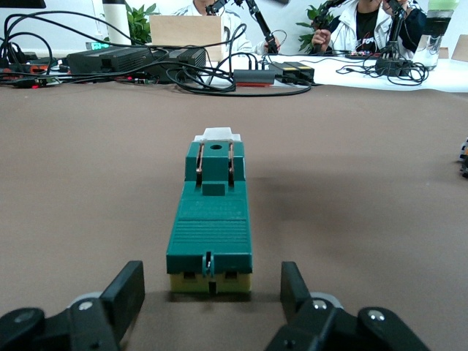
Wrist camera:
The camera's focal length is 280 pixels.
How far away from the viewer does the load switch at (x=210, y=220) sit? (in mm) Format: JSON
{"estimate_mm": 163}

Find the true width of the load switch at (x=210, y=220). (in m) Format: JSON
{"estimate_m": 0.043}

